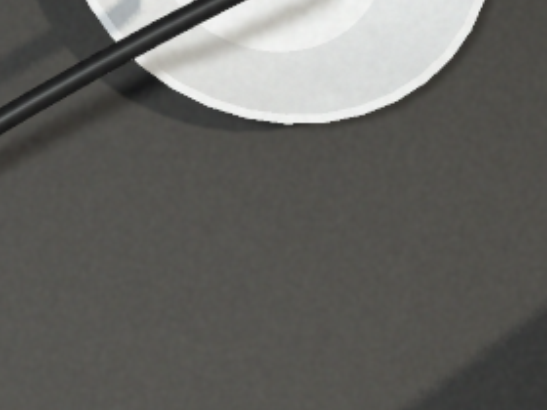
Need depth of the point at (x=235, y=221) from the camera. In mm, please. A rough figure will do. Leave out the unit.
485
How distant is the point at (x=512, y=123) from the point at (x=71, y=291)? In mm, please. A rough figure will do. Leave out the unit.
163
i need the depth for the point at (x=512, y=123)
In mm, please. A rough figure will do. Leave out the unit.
517
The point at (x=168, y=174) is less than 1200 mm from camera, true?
Yes
